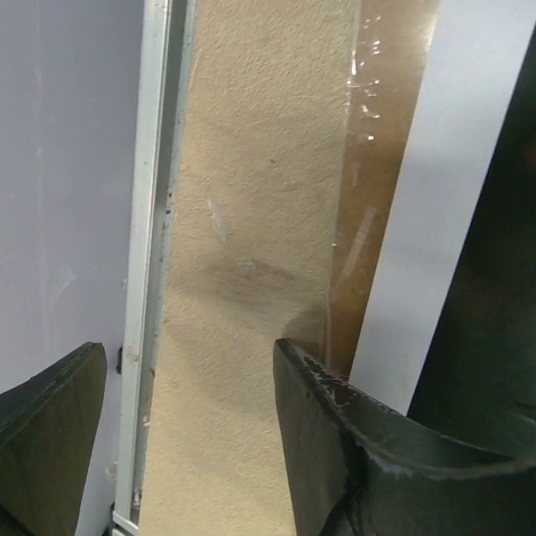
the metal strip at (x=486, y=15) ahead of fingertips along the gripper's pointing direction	0.013 m
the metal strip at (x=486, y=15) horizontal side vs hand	Right
